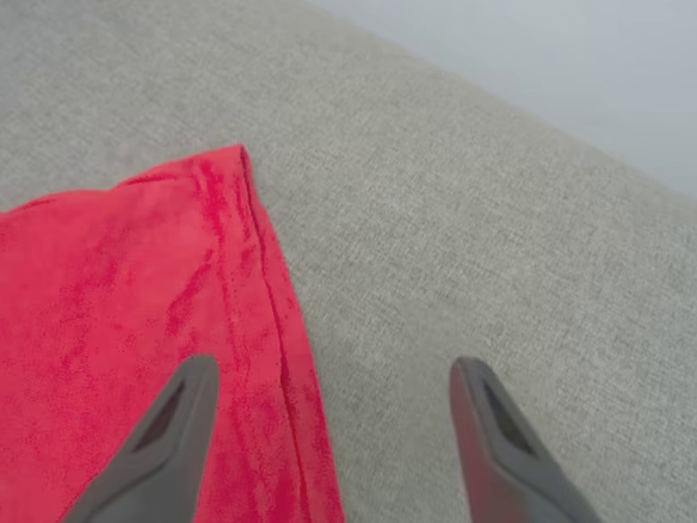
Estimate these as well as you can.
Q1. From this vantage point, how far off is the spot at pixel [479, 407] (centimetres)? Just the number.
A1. 9

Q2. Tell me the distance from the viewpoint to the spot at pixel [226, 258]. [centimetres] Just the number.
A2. 23

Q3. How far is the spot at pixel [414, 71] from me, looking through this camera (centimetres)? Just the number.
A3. 33

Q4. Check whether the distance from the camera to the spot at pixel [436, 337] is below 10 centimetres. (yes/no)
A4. No

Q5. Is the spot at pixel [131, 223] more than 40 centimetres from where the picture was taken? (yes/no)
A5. No

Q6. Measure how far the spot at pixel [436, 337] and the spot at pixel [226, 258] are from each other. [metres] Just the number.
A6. 0.09

